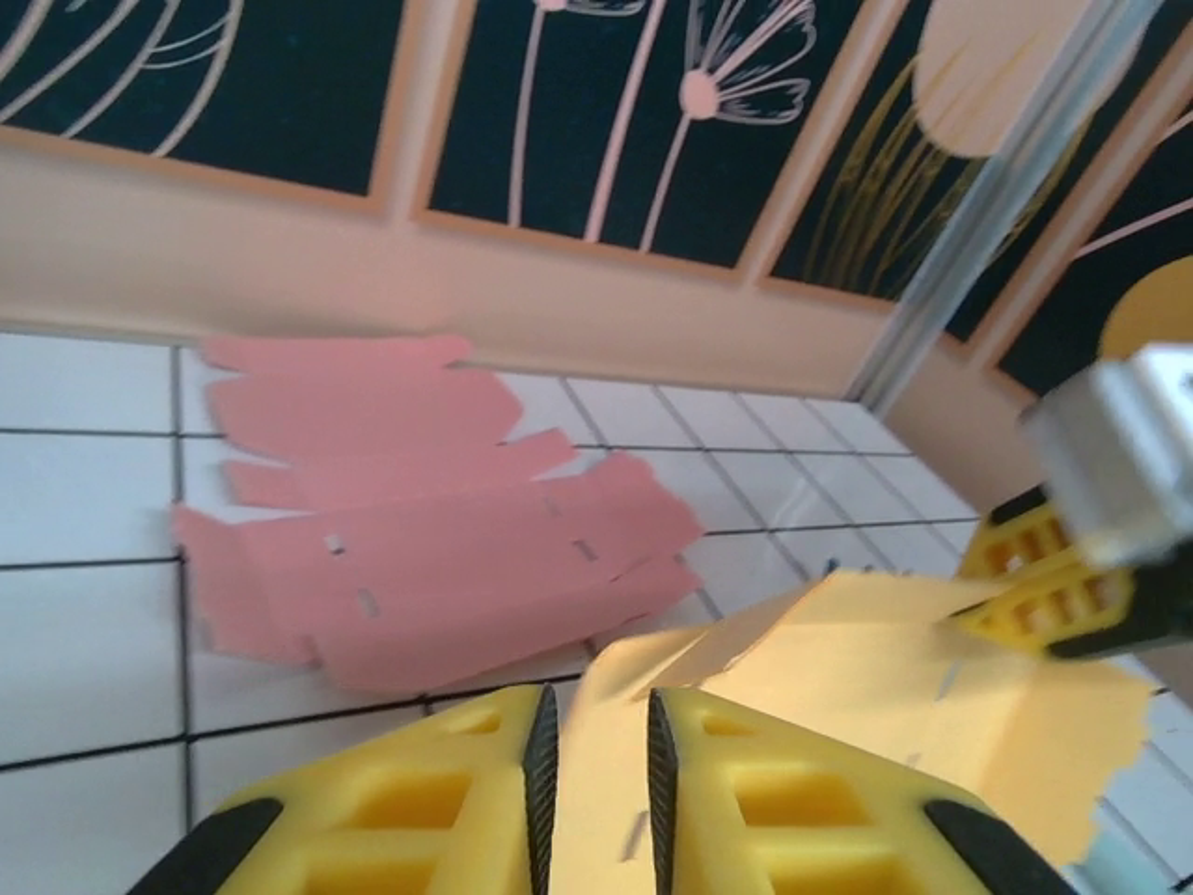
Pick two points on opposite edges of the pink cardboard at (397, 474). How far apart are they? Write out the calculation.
Real span ≈ 23.0 cm
Endpoints: (233, 490), (573, 457)
Span in the image = √((573 - 233)² + (490 - 457)²) = 342 px
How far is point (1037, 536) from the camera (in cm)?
23.5
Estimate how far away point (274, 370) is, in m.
0.509
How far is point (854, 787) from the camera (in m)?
0.065
